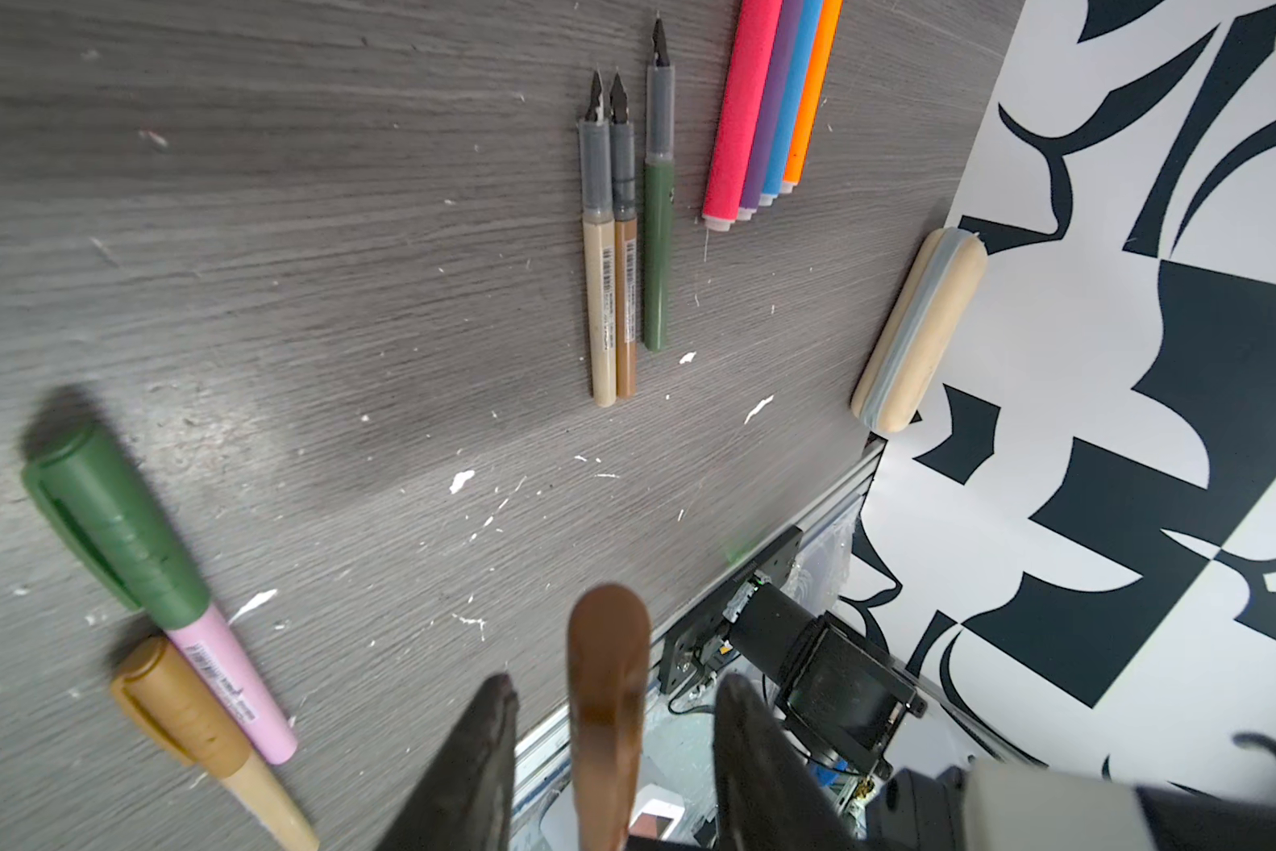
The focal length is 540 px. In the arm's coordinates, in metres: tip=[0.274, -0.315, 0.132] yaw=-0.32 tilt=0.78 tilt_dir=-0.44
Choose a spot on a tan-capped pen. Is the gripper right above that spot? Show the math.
Tan-capped pen: pixel (159, 689)
Where the gripper would land: (332, 421)
Offset right in the picture ≈ -0.064 m
Offset up in the picture ≈ -0.049 m
Picture right, in the arm's axes = (cos(yaw), sin(yaw)) = (cos(-0.32), sin(-0.32)) = (0.949, -0.315)
Picture up, in the arm's axes = (-sin(yaw), cos(yaw)) = (0.315, 0.949)
Move = offset right × picture right + offset up × picture up = -0.064 × (0.949, -0.315) + (-0.049) × (0.315, 0.949) = (-0.076, -0.026) m
Goal = tip + move = (0.274, -0.315) + (-0.076, -0.026) = (0.198, -0.341) m
Distance to move = √((-0.076)² + (-0.026)²) = 0.080 m
Lined up (within 0.02 m)? 0.080 ≥ 0.02, so no
